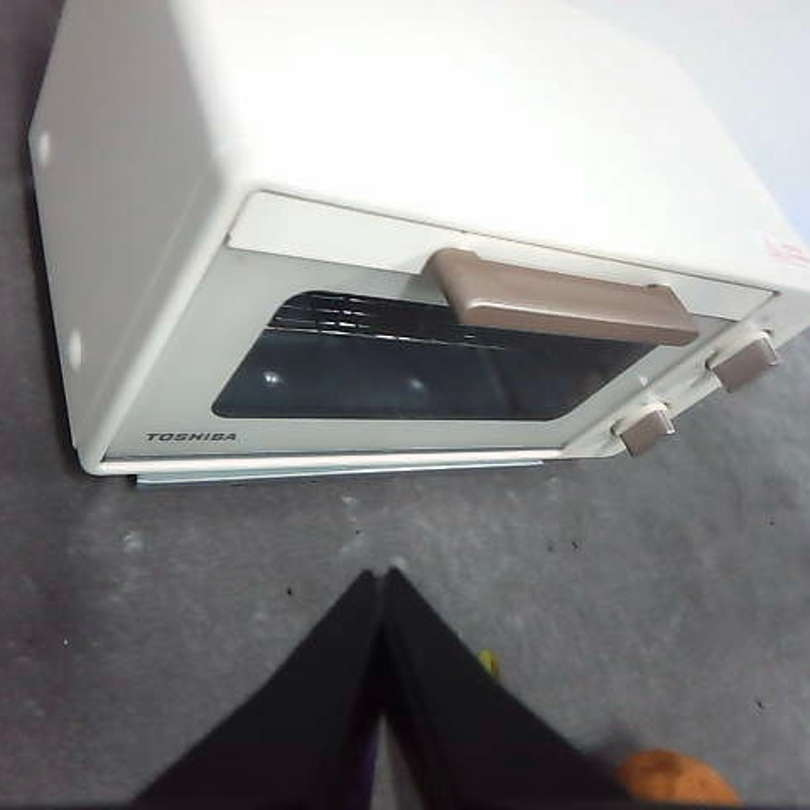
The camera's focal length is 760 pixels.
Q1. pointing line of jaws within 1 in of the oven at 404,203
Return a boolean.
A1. false

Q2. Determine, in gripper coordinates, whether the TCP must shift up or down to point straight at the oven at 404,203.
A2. up

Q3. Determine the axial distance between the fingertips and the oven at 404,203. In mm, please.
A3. about 142 mm

